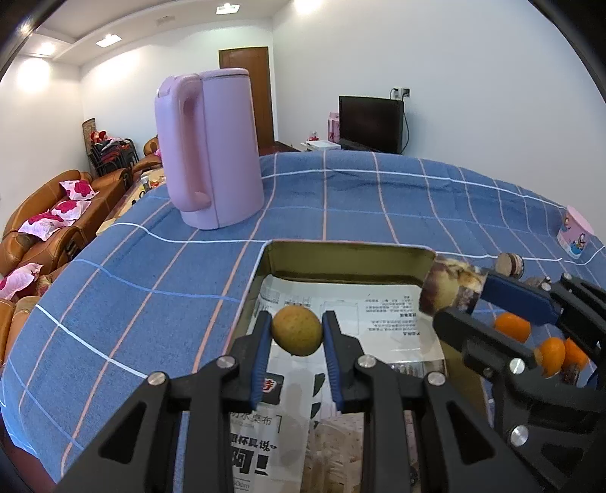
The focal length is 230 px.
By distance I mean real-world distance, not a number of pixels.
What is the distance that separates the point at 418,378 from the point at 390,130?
1.715m

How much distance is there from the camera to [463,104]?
853 millimetres

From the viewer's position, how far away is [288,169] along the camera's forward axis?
0.382 meters

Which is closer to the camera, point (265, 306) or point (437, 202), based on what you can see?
point (265, 306)

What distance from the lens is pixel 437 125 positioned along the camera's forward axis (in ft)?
3.626

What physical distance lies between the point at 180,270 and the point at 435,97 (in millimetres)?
1652

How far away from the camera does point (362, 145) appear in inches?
66.90

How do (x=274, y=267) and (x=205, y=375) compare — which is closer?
(x=205, y=375)

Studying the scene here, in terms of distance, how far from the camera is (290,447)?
105 millimetres

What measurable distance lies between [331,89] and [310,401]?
2692 millimetres

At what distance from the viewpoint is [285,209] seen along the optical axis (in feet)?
1.091

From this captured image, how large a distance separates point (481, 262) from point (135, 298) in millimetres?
405

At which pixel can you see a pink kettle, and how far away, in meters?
(212, 147), 0.241 meters

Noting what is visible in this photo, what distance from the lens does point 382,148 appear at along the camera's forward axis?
1505 millimetres

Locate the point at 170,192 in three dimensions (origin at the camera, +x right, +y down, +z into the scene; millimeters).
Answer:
(-133, -70, 213)

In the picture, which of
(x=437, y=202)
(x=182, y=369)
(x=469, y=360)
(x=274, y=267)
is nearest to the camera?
(x=469, y=360)

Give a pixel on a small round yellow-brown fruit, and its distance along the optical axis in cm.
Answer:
[297, 330], 10.1 cm

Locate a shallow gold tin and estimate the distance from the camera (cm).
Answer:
(340,261), 20.1 cm

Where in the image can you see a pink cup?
[575,235]

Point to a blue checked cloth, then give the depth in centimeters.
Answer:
(151, 288), 21.2 centimeters

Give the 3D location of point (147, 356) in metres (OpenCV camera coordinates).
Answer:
(-0.122, 0.080, 0.150)

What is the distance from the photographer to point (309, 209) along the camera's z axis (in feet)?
1.077
